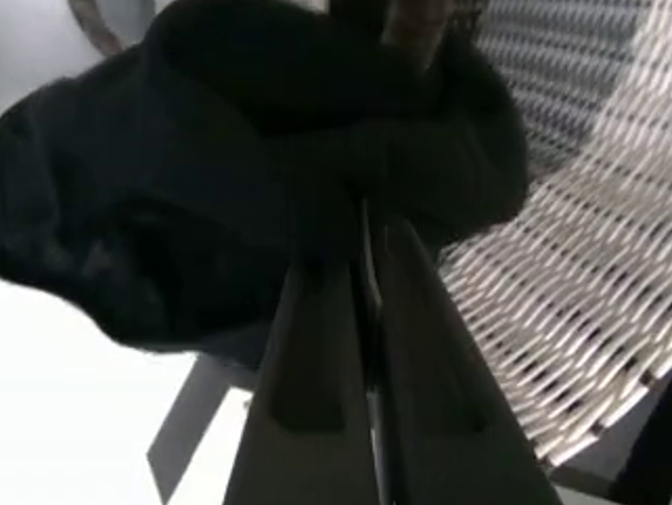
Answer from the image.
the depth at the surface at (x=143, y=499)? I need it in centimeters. 77.7 cm
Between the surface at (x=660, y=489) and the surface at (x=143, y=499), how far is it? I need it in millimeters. 791 mm
